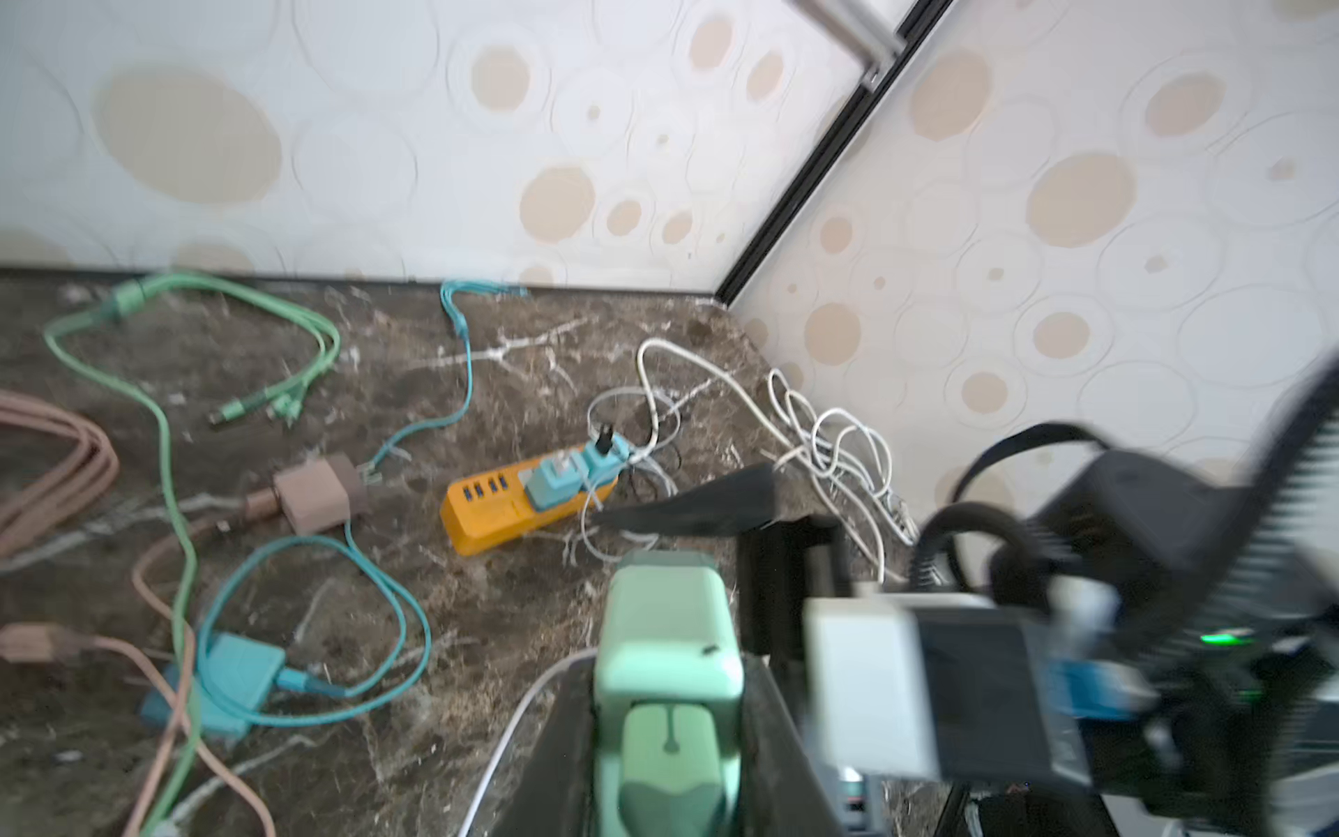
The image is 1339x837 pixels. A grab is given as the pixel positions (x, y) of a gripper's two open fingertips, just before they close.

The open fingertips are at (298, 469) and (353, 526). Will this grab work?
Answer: Yes

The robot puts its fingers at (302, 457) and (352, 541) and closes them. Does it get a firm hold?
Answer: Yes

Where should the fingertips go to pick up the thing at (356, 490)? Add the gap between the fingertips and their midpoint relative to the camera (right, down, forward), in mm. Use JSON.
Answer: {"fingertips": [[262, 494], [377, 497]], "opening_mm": 70, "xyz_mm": [-253, 54, 348]}

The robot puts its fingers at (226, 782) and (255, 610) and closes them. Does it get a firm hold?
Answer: Yes

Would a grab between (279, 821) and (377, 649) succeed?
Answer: No

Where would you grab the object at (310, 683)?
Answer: [[282, 751], [299, 638]]

